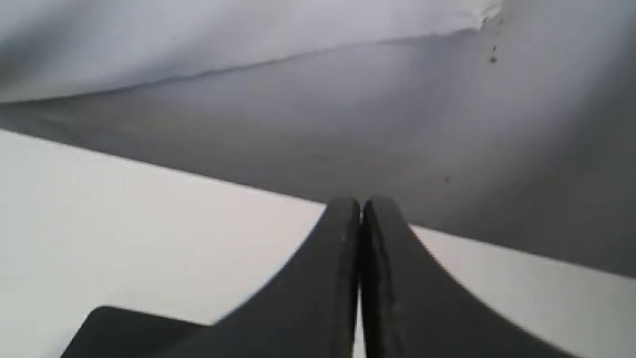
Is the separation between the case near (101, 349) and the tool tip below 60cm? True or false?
true
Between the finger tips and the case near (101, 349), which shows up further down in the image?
the case near (101, 349)
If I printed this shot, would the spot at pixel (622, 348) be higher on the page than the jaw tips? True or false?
false
